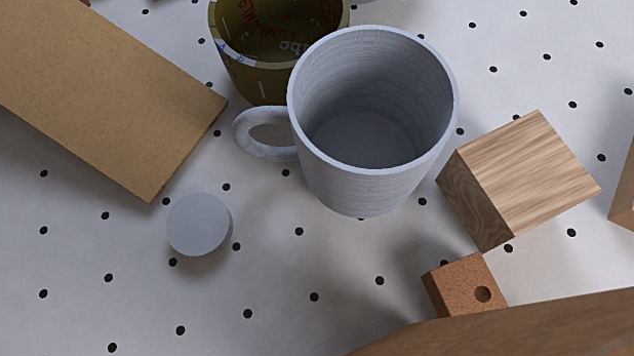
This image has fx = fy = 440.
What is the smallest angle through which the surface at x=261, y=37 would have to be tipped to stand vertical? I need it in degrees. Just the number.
90
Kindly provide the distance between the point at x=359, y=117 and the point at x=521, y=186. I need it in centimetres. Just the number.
11.9
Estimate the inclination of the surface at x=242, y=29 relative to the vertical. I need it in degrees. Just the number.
4
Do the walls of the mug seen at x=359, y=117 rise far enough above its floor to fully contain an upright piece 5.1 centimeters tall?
yes
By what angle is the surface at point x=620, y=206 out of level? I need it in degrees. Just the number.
90
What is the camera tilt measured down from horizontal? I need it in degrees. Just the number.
71
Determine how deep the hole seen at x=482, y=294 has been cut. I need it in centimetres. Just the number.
0.5
